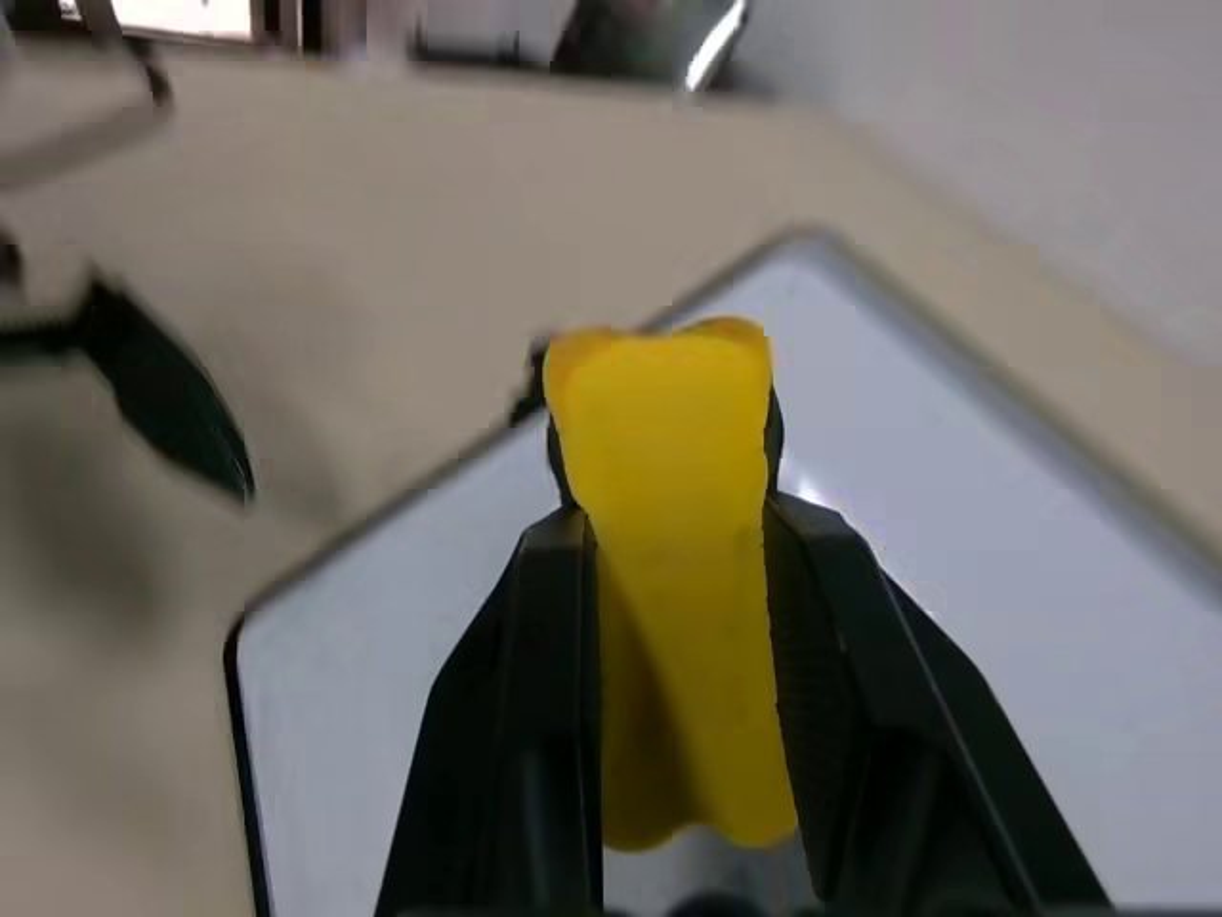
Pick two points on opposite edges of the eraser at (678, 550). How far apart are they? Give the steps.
Physical size ≈ 6.2 cm
Endpoints: (653, 335), (711, 828)
Size in the image = sqrt((711 - 653)^2 + (828 - 335)^2) = 496 px
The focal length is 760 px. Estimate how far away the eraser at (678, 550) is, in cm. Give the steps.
Distance from the camera = focal length * physical size / size in the image = 760 * 6.2 / 496 = 9.5 cm
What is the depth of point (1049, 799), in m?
0.061
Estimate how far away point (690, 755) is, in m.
0.092
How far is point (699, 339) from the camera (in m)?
0.096
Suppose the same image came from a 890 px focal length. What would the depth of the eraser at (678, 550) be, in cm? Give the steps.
Distance from the camera = focal length * physical size / size in the image = 890 * 6.2 / 496 = 11.1 cm
